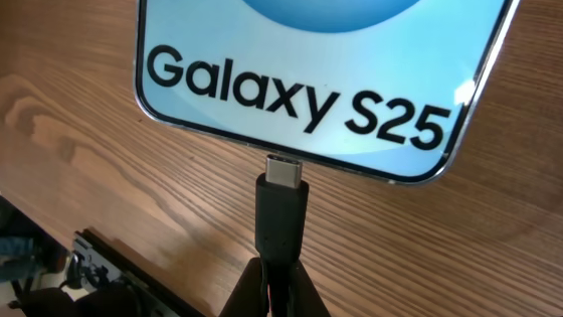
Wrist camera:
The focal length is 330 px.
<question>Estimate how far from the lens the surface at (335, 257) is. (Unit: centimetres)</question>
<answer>32.8</answer>
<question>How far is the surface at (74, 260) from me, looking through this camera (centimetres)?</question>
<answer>47.7</answer>
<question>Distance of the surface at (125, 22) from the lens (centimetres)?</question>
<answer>44.2</answer>
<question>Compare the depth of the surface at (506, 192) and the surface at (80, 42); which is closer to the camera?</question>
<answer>surface at (506, 192)</answer>
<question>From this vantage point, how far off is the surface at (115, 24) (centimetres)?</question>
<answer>45.1</answer>
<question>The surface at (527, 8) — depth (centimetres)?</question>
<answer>24.7</answer>
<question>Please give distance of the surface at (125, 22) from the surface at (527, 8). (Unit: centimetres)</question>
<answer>45.4</answer>
